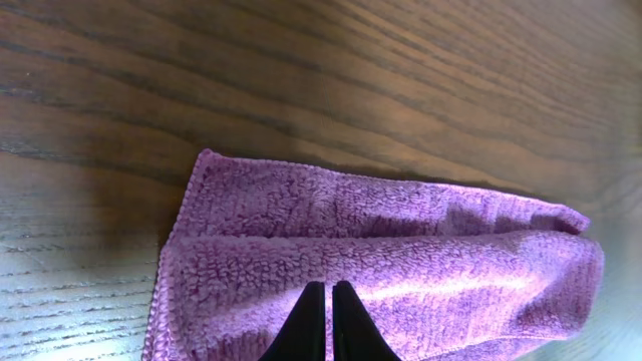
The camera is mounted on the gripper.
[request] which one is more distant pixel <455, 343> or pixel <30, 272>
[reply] Pixel <455, 343>.
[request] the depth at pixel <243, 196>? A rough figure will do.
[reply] About 12 centimetres.
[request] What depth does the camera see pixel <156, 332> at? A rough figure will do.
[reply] About 10 centimetres.
